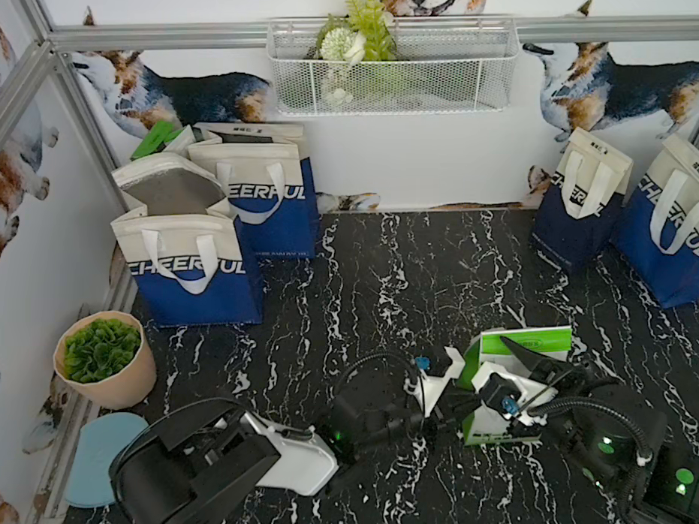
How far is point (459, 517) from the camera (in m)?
0.84
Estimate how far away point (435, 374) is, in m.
0.72
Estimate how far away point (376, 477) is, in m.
0.88
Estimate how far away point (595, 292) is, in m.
1.10
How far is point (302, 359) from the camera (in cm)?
101.1
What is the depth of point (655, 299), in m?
1.08
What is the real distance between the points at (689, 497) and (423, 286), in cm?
63.7
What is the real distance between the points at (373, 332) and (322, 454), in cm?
41.1
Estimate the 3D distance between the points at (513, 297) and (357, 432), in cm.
52.6
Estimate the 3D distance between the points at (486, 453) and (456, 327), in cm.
24.2
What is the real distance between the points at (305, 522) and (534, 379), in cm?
42.6
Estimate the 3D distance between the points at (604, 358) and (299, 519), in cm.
58.8
